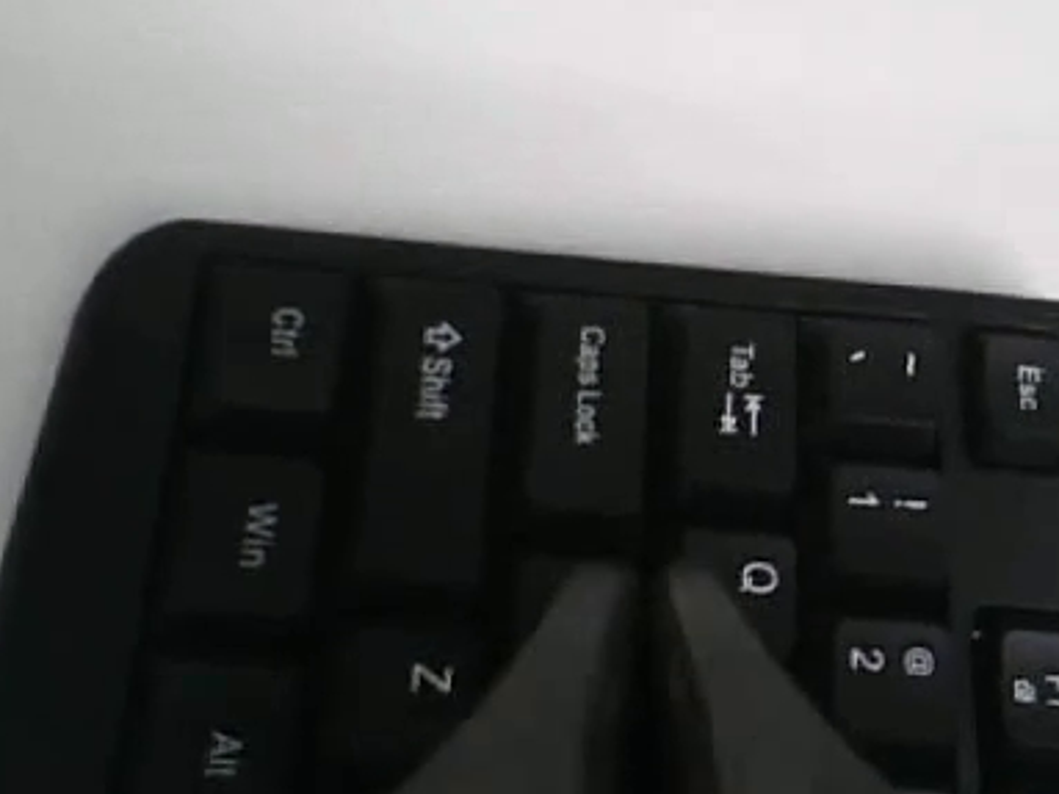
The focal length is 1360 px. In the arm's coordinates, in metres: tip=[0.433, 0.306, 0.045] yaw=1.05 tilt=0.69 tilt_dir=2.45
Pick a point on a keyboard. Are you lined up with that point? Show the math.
Keyboard: pixel (333, 457)
Where the gripper would land, going straight down: (560, 758)
Offset right in the picture ≈ -0.030 m
Offset up in the picture ≈ 0.034 m
Picture right, in the arm's axes = (cos(yaw), sin(yaw)) = (cos(1.05), sin(1.05)) = (0.498, 0.867)
Picture up, in the arm's axes = (-sin(yaw), cos(yaw)) = (-0.867, 0.498)
Move = offset right × picture right + offset up × picture up = -0.030 × (0.498, 0.867) + 0.034 × (-0.867, 0.498) = (-0.044, -0.009) m
Goal = tip + move = (0.433, 0.306) + (-0.044, -0.009) = (0.389, 0.297) m
Distance to move = √((-0.044)² + (-0.009)²) = 0.045 m
Lined up (within 0.02 m)? 0.045 ≥ 0.02, so no
